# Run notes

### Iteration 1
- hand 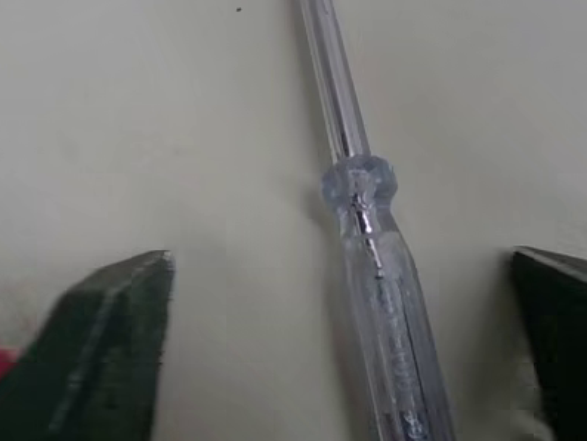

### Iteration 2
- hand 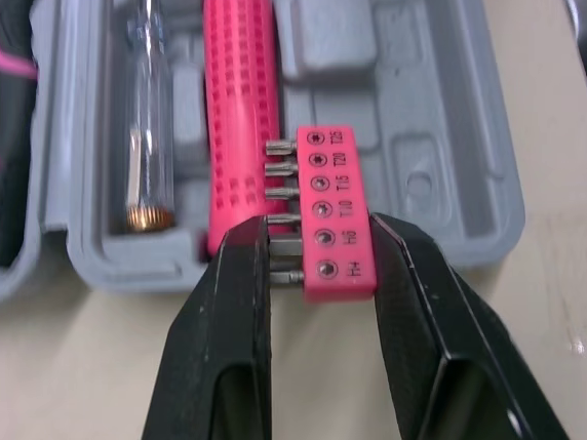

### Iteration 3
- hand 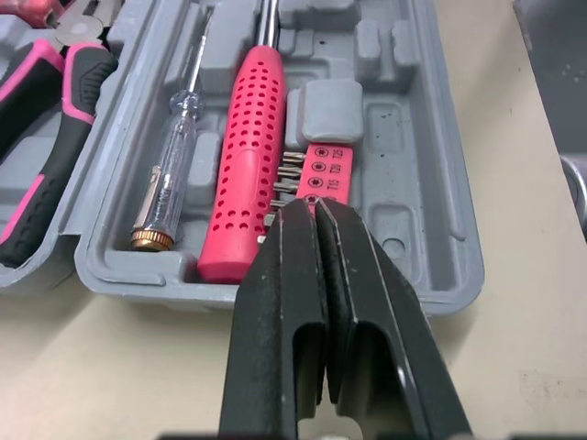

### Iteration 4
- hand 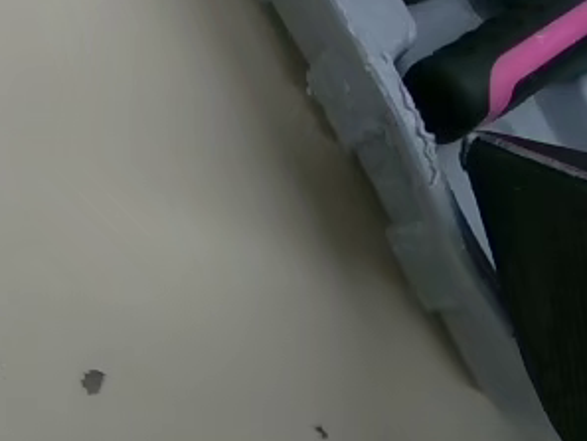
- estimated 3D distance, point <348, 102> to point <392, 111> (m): 0.009
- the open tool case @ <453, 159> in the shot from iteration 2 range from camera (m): 0.114
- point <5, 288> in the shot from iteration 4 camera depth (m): 0.093
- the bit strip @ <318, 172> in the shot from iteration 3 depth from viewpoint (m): 0.115
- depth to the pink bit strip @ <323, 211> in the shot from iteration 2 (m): 0.095
